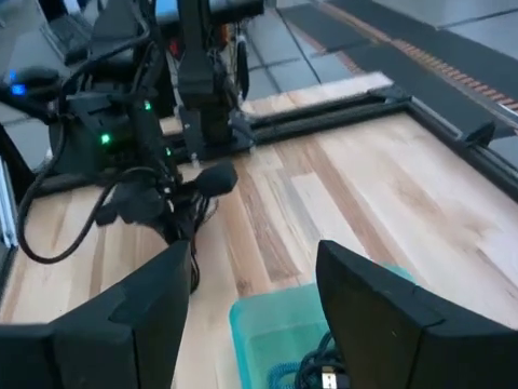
distance, fingertips to the translucent teal tray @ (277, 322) (centimetres):
31.2
